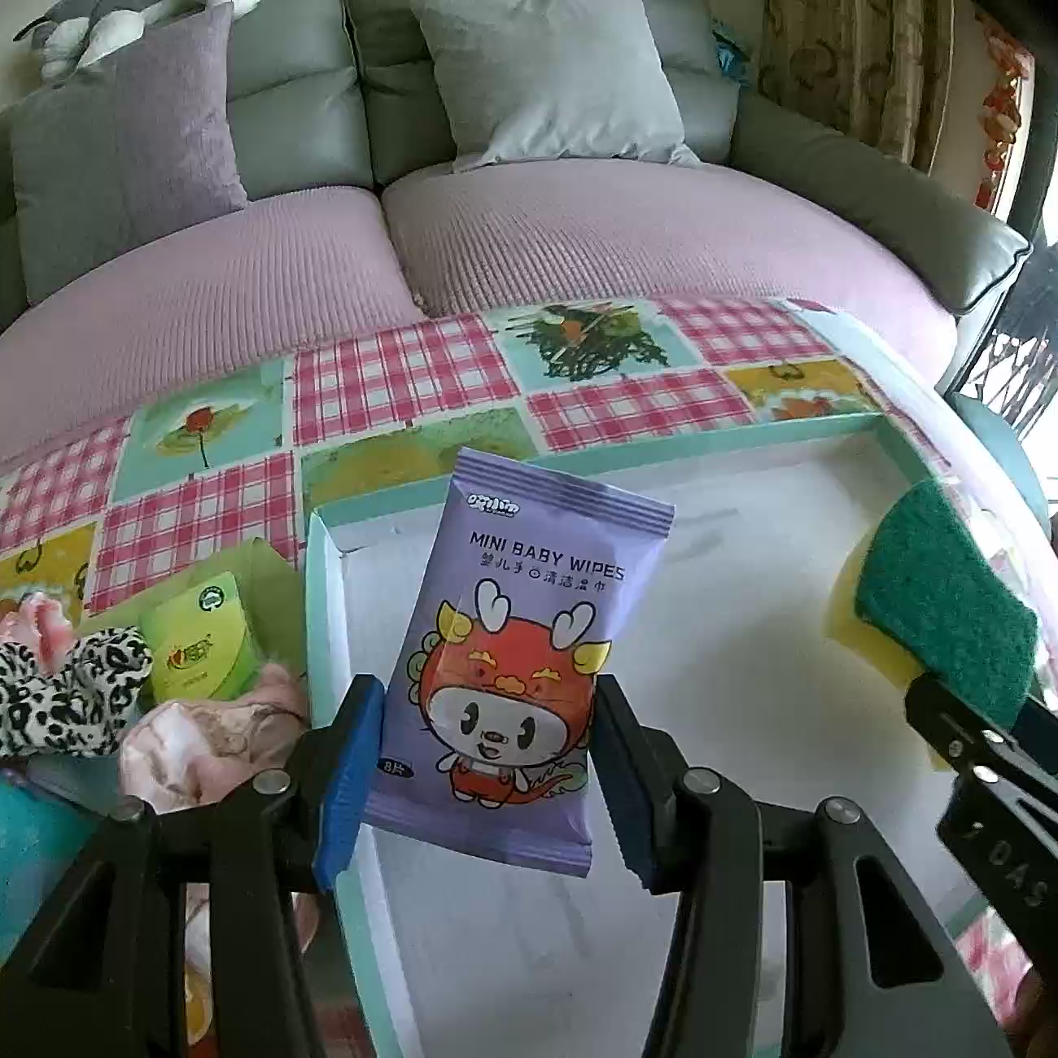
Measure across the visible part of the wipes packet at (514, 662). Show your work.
Actual size ~ 4.7 cm
Edges: (406, 636), (593, 681)
Size in the image = sqrt((593 - 406)**2 + (681 - 636)**2) = 192 px
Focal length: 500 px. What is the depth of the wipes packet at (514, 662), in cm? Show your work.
Distance = focal length * actual size / size in the image = 500 * 4.7 / 192 = 12.2 cm
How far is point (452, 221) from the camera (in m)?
0.435
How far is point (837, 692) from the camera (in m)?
0.153
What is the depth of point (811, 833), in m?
0.062
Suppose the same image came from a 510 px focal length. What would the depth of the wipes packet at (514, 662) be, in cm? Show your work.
Distance = focal length * actual size / size in the image = 510 * 4.7 / 192 = 12.5 cm
